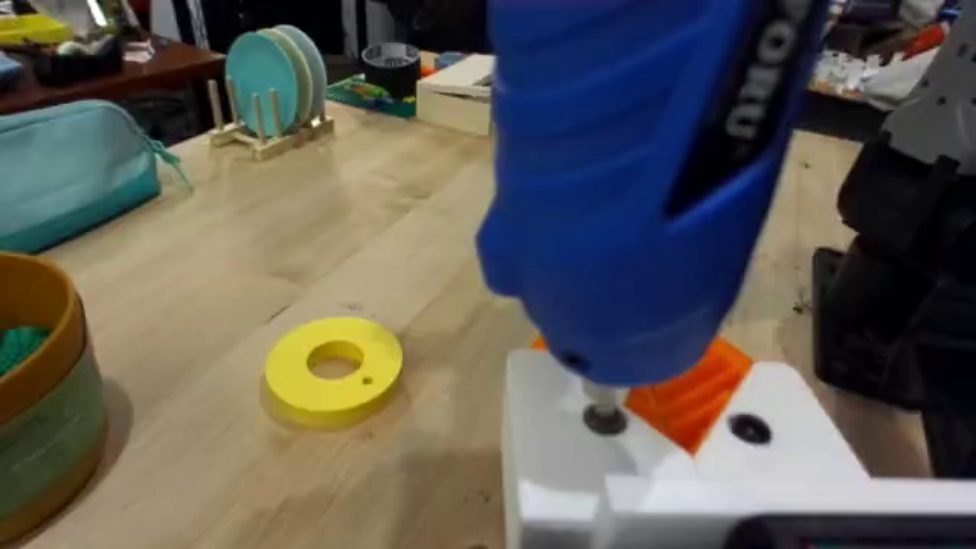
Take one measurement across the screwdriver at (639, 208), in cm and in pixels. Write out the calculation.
Physical size ~ 5.0 cm
Endpoints: (493, 203), (765, 214)
Size in pixels = sqrt((765 - 493)**2 + (214 - 203)**2) = 272 px
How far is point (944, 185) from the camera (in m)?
0.329
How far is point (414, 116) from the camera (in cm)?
78.8
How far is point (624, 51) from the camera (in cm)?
8.3
